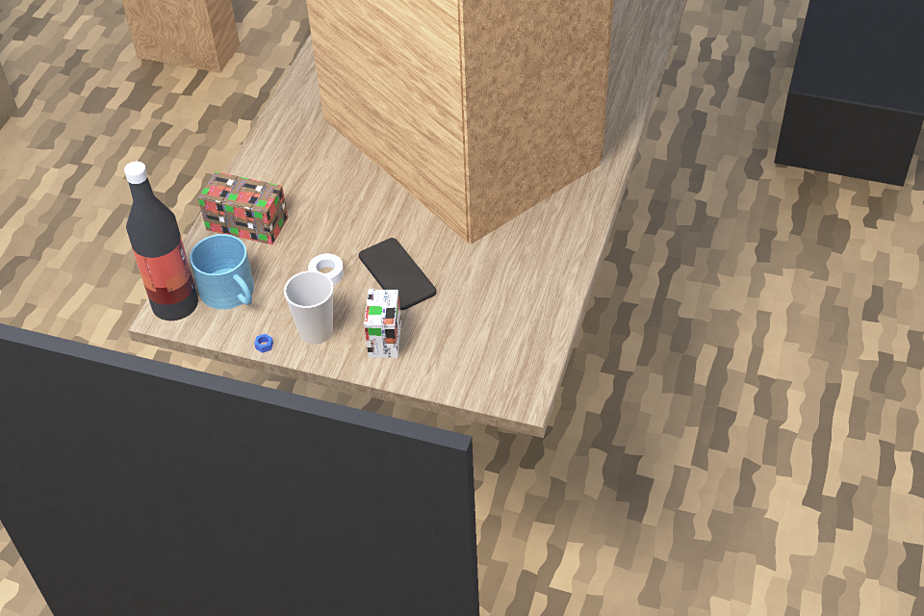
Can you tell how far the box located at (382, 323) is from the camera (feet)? In this image, the depth of the box located at (382, 323) is roughly 6.6 feet.
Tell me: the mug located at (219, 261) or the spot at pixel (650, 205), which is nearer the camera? Between the mug located at (219, 261) and the spot at pixel (650, 205), the one closer to the camera is the mug located at (219, 261).
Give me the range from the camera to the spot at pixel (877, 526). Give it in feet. From the lens, the spot at pixel (877, 526) is about 8.5 feet away.
